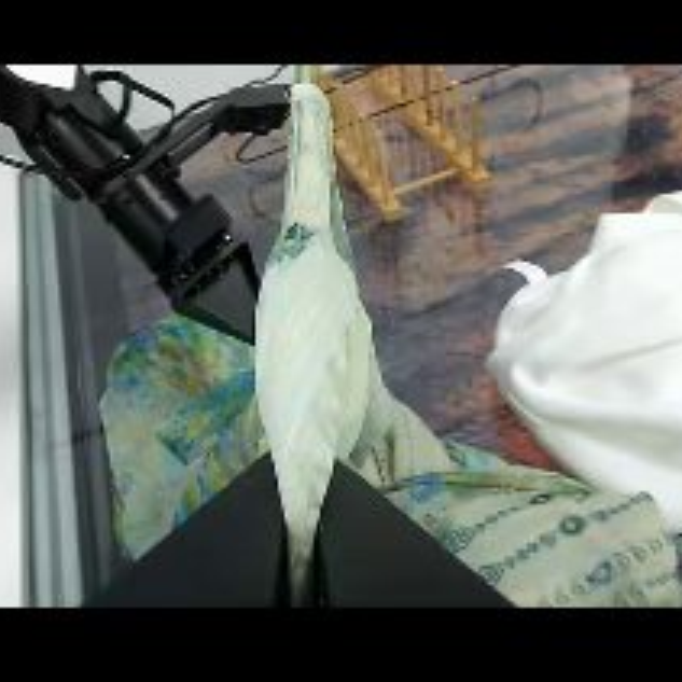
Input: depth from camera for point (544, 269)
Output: 72.4 centimetres.
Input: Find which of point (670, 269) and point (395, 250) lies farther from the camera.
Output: Point (395, 250).
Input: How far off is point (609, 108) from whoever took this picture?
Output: 90.5 centimetres.
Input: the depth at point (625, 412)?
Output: 52.7 centimetres.
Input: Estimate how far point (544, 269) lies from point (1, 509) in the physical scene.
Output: 53.8 centimetres.
